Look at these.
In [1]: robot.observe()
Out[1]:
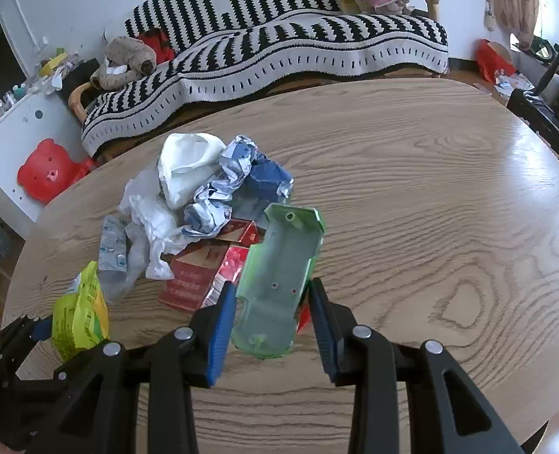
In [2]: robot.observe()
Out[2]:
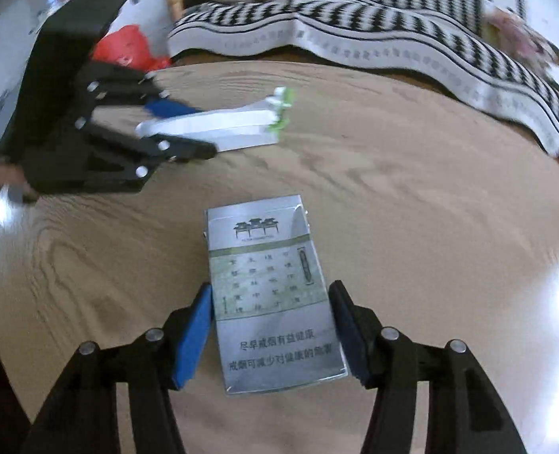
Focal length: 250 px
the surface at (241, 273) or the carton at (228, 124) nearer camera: surface at (241, 273)
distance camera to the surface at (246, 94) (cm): 25.1
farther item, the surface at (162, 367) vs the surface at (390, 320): surface at (390, 320)
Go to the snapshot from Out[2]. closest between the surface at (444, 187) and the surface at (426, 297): surface at (426, 297)
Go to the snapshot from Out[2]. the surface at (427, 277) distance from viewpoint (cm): 12.6
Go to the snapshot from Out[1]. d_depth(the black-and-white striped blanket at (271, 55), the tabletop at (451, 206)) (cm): 48.4
